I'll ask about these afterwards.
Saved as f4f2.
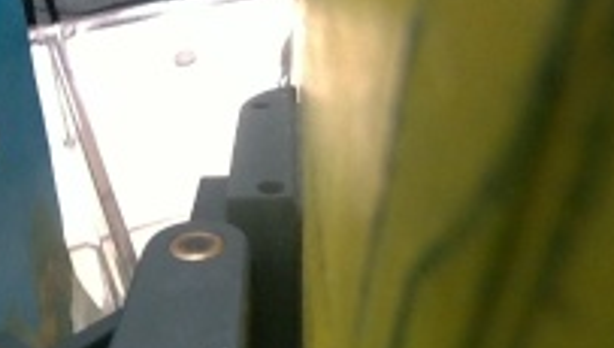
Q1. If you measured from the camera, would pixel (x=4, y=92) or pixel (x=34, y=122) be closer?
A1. pixel (x=4, y=92)

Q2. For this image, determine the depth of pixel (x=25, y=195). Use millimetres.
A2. around 189 millimeters

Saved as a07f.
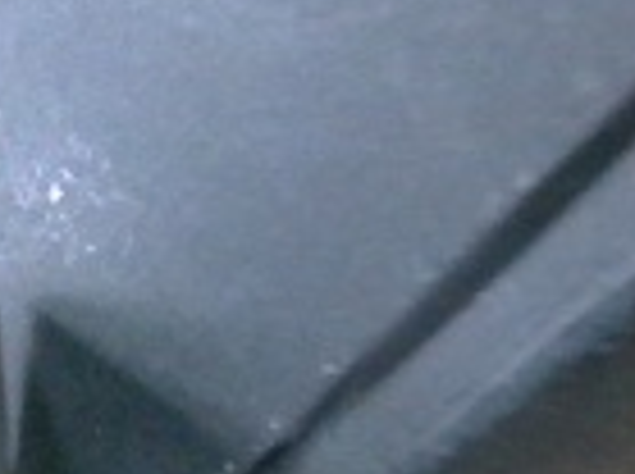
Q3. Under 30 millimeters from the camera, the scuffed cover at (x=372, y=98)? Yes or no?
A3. no

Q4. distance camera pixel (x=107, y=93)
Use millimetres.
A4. around 75 millimeters

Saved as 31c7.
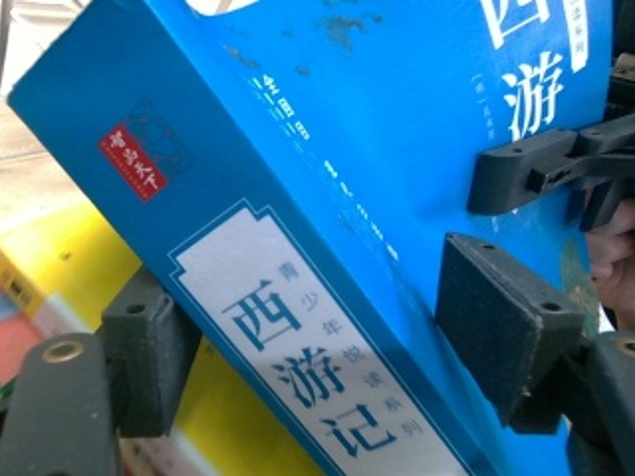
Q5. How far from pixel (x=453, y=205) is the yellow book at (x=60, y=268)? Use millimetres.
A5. around 131 millimeters

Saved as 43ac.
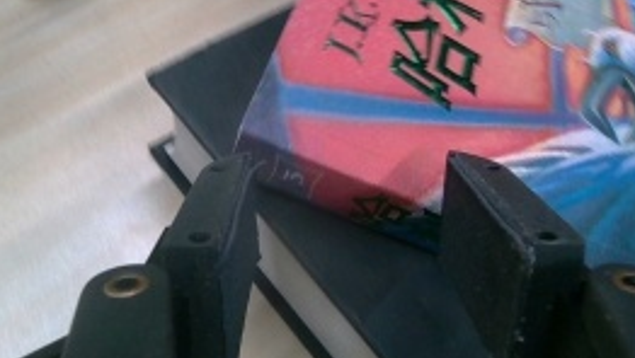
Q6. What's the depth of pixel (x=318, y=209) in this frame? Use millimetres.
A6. around 113 millimeters

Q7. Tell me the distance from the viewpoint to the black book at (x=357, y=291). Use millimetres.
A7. around 116 millimeters

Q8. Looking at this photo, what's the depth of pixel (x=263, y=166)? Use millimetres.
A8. around 103 millimeters

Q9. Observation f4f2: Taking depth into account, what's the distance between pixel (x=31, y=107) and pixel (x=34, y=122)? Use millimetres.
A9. around 7 millimeters

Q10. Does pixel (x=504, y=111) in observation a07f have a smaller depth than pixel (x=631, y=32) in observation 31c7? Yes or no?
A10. yes

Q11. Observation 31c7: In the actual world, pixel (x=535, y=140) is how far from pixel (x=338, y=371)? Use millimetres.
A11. around 125 millimeters

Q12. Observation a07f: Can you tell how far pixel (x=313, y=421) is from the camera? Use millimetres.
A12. around 71 millimeters

